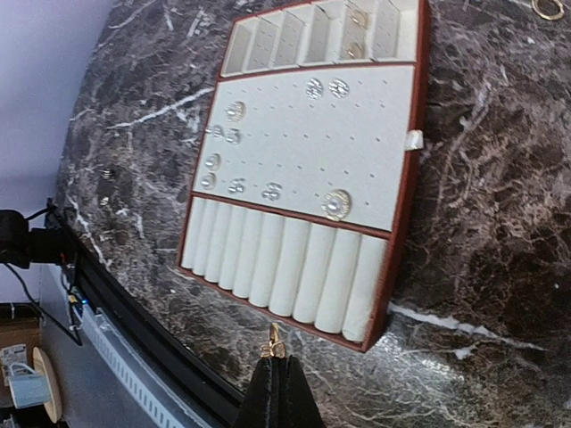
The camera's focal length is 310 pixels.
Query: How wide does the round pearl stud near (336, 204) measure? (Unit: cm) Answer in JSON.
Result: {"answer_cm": 1.6}
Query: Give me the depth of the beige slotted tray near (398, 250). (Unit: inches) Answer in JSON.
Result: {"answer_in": 5.7}
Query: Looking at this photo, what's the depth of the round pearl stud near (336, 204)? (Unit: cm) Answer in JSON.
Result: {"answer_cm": 15.3}
